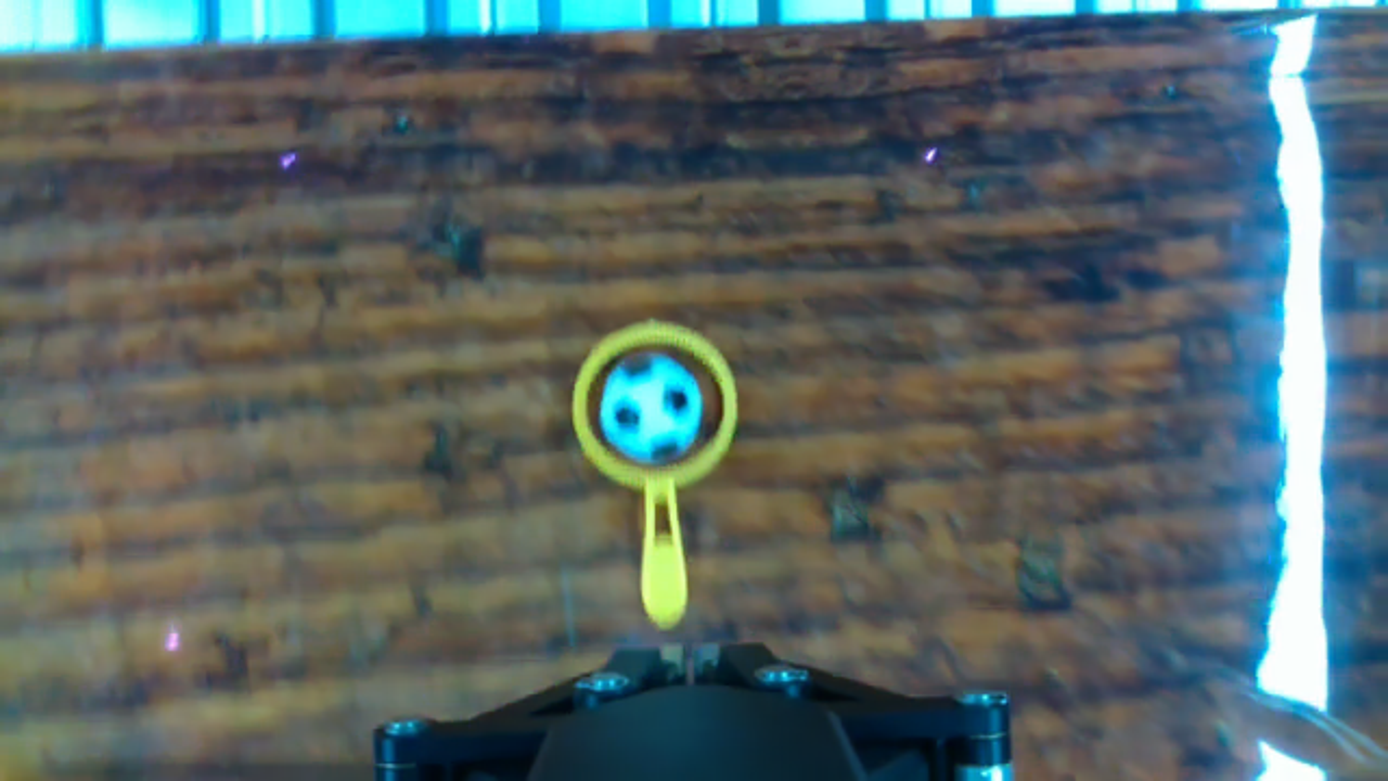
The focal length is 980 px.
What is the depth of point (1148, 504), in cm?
37.7
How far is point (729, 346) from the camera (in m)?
0.36
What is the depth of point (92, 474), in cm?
35.4
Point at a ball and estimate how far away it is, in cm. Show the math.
Position in the image: (653, 398)
Edge pixels: (650, 354), (650, 463)
Apparent size = 463 − 354 = 109 px
Physical size ≈ 3.8 cm
Distance from the camera = focal length × physical size ÷ apparent size = 980 × 3.8 ÷ 109 = 34.2 cm
